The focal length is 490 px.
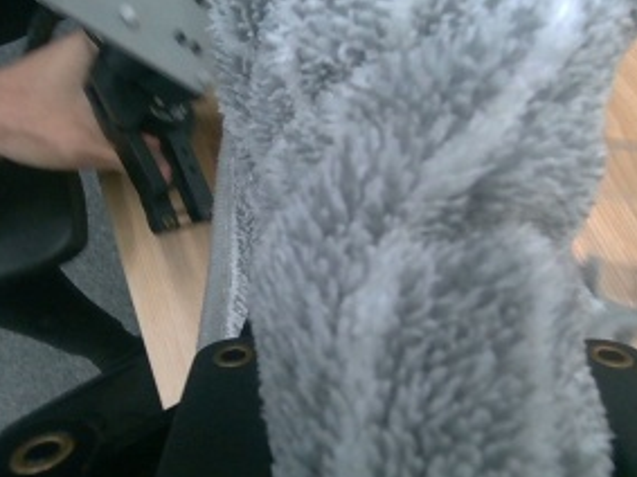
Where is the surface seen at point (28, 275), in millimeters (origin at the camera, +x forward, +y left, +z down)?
(308, 176, 23)

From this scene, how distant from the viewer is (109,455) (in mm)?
69

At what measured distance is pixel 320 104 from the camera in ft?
0.204

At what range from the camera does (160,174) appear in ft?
0.817

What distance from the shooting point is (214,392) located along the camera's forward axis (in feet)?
0.245

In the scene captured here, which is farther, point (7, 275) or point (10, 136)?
point (7, 275)

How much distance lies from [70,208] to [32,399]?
86.1cm

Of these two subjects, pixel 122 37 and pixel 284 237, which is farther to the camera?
pixel 122 37

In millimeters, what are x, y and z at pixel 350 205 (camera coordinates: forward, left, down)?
(59, -4, -4)

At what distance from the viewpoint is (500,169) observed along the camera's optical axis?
2.29 inches

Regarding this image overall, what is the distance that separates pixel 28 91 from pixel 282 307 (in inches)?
10.23

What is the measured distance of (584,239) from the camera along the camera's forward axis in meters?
0.281

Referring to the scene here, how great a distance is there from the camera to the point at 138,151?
9.54 inches

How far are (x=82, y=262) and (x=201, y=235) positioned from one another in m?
0.861

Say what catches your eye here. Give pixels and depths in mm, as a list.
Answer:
- cloth (413, 237): 58 mm

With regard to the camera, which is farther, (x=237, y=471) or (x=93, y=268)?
(x=93, y=268)

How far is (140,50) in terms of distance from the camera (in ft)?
0.671

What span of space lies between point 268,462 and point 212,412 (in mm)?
13
